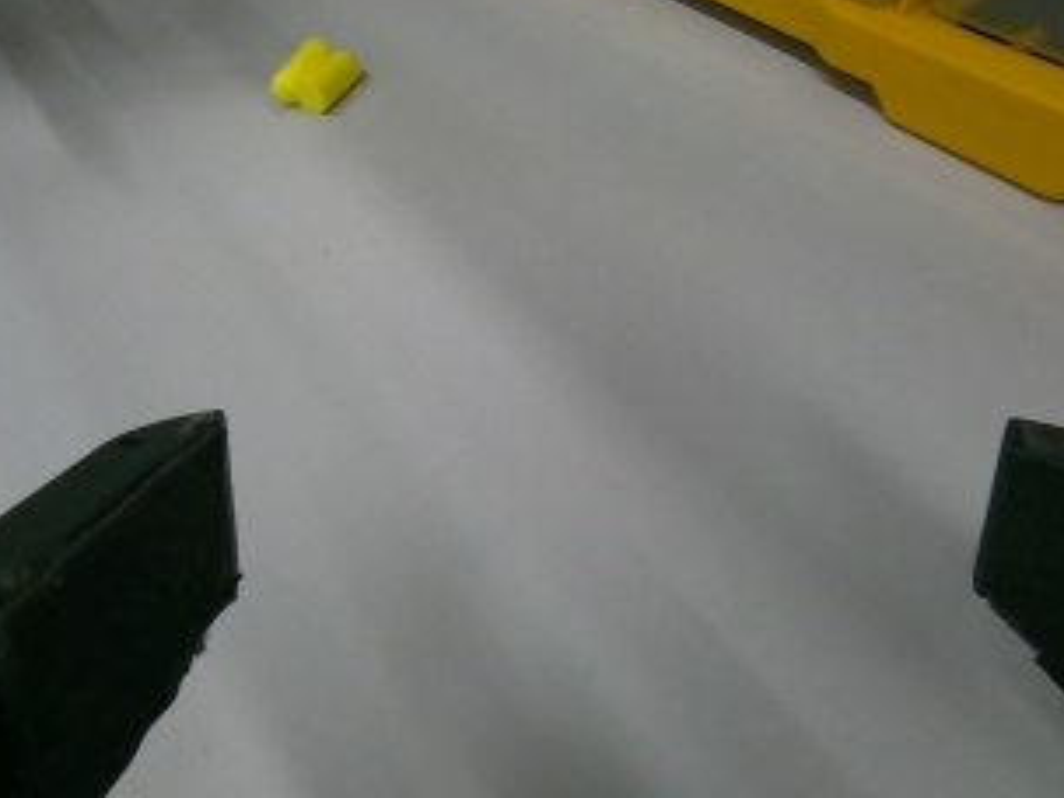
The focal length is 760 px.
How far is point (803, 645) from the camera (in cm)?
13.2
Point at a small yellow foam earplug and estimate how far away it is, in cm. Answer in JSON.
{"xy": [320, 71], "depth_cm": 24.6}
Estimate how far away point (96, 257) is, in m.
0.22
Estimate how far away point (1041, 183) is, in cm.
18.9
